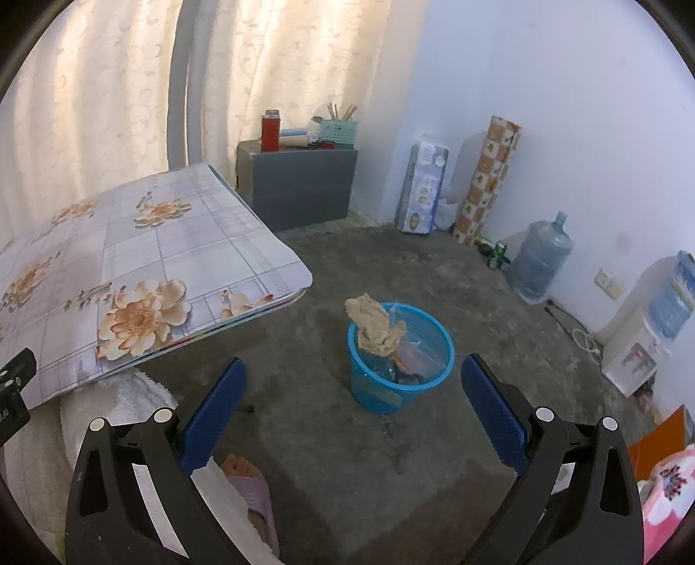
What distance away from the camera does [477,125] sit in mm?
1200

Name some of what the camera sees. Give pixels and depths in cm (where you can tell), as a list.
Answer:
- grey cabinet (299, 183): 105.8 cm
- blue mesh trash bin (400, 374)
- dispenser (643, 338)
- water jug (542, 260)
- crumpled beige wad (376, 324): 54.8 cm

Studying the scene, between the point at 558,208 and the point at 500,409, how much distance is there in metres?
1.38

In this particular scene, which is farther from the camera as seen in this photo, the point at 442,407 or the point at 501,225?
the point at 501,225

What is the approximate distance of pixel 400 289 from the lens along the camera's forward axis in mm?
967

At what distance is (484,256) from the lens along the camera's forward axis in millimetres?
1292

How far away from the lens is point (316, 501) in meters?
0.42

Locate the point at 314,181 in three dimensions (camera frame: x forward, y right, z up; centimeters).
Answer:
(109.6, -17.0, 43.8)

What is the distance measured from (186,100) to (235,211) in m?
0.82

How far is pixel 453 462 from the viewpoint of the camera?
1.679ft

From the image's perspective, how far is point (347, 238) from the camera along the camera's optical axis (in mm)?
1179

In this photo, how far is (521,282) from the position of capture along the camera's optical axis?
1.09 metres

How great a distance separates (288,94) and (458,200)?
3.481 ft

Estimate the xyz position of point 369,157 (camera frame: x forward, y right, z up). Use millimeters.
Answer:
(1241, 75, 628)

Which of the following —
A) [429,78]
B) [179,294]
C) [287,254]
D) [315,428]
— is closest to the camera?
[179,294]

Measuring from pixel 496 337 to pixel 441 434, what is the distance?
446 mm

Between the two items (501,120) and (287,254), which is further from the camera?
(501,120)

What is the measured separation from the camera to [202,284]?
23.3 cm
